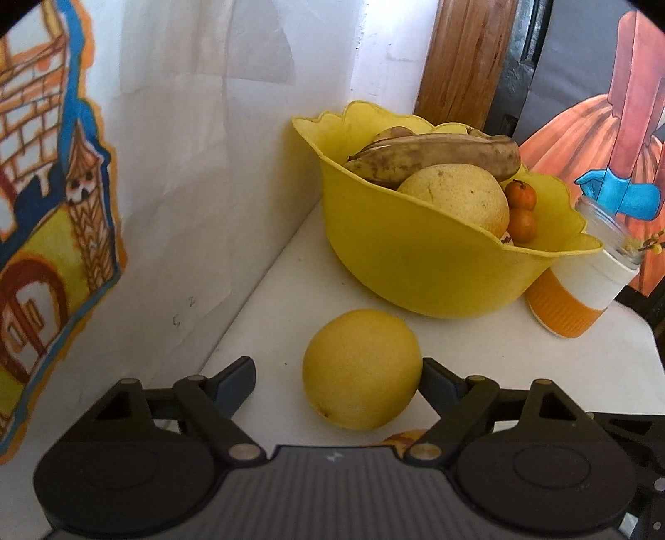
| distance camera to the spot at (351, 127) | 229 mm |
| line length the spot at (351, 127) to the spot at (327, 383) | 203 mm |
| the spot at (327, 383) depth (from camera) | 120 mm |
| which farther the spot at (348, 293) vs the spot at (121, 341) | the spot at (348, 293) |
